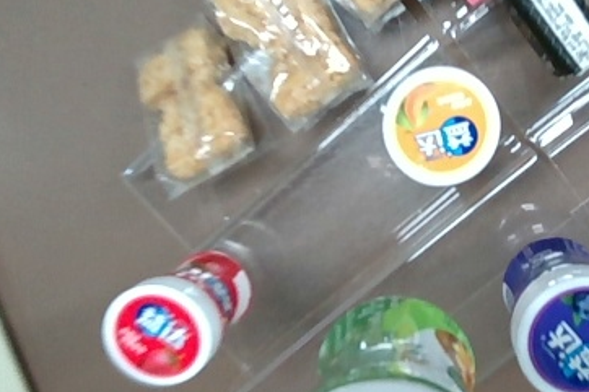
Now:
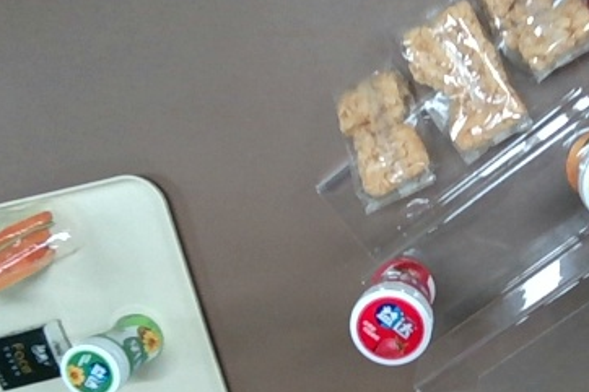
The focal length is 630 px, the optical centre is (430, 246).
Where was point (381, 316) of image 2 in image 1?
[143, 321]
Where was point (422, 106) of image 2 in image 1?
[239, 67]
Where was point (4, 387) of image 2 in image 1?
out of view
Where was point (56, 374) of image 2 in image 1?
out of view
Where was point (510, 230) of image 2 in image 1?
[364, 216]
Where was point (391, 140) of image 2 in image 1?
[196, 108]
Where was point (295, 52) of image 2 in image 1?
[90, 12]
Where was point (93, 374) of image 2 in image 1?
out of view
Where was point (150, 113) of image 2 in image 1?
out of view
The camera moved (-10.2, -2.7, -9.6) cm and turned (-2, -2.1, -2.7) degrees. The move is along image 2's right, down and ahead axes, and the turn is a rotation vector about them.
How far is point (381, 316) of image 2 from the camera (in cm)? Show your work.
Match in image 1: (143, 321)
Lens distortion: small
Without the rotation = (143, 321) rotated by (2, 2.1, 2.7) degrees = (169, 285)
Parallax in x = 169 − 381 = -212 px
Pixels from centre = 169 − 430 = -261 px
Depth = (focal length × move right − pixels from centre × move ahead) ÷ parallax = (630 × (-10.2) − (-261) × (-9.6)) ÷ (-212) = (-6426 − 2505.6) ÷ (-212) = -8931.6 ÷ (-212) = 42.1 cm
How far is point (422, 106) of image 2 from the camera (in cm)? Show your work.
Match in image 1: (239, 67)
Lens distortion: small
Without the rotation = (239, 67) rotated by (2, 2.1, 2.7) degrees = (271, 37)
Parallax in x = 271 − 422 = -151 px
Pixels from centre = 271 − 430 = -159 px
Depth = (focal length × move right − pixels from centre × move ahead) ÷ parallax = (630 × (-10.2) − (-159) × (-9.6)) ÷ (-151) = (-6426 − 1526.4) ÷ (-151) = -7952.4 ÷ (-151) = 52.7 cm
